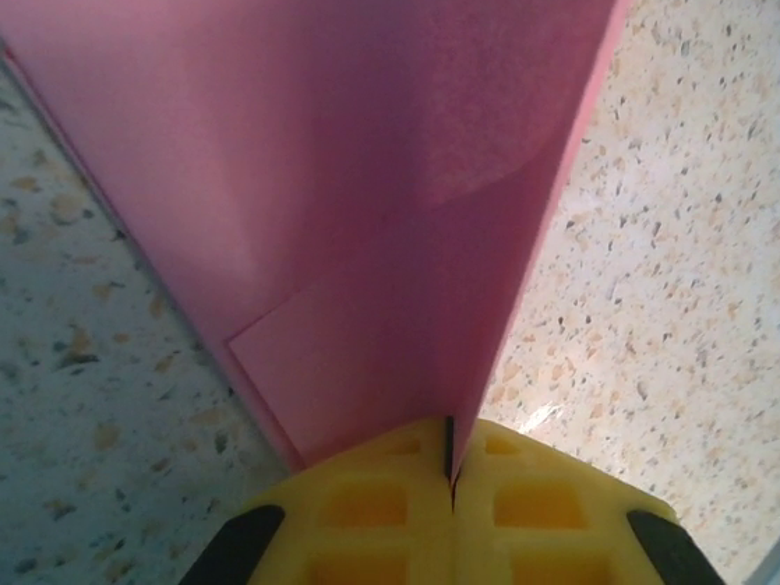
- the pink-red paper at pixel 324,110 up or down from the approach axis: up
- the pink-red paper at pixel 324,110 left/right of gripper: left
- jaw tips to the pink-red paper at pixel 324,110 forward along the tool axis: 0.9 cm
